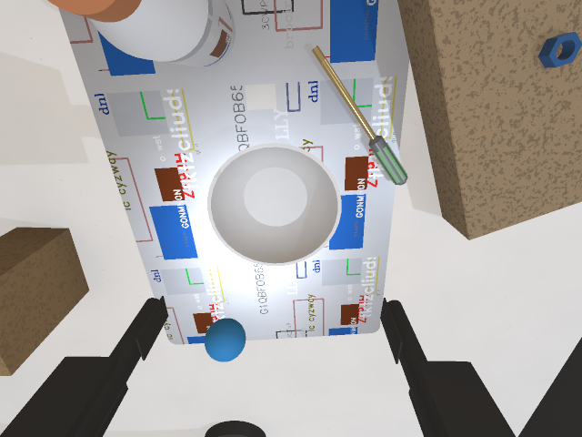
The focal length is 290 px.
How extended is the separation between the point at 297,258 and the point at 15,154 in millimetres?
250

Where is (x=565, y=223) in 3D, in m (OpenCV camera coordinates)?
(0.266, 0.005, 0.280)

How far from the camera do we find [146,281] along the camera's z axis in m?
0.30

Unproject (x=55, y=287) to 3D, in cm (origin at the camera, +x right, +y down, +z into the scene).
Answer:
(-20.6, 6.0, 25.2)

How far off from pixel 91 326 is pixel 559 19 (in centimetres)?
47.2

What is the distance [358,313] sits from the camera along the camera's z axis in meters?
0.32

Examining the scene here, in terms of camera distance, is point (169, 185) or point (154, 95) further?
point (169, 185)

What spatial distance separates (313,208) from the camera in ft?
0.84

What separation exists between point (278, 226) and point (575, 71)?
23.1 centimetres

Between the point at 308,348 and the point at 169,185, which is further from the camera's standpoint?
the point at 308,348

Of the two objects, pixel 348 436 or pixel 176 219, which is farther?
pixel 348 436

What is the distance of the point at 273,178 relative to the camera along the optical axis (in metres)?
0.25

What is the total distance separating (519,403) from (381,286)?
0.31m

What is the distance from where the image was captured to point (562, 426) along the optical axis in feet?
1.69

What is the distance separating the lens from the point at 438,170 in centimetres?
23.9

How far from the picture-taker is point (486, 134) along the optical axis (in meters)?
0.20

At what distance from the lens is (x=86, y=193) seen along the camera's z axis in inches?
10.02

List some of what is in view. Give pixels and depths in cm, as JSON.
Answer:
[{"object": "box", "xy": [496, 107], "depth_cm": 18.9}, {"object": "ball", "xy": [225, 340], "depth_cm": 28.6}, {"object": "bottle", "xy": [162, 28], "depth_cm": 11.0}, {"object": "bowl", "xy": [274, 204], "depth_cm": 25.8}, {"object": "nut", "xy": [566, 53], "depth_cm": 17.2}, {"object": "screwdriver", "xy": [375, 141], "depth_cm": 22.9}]
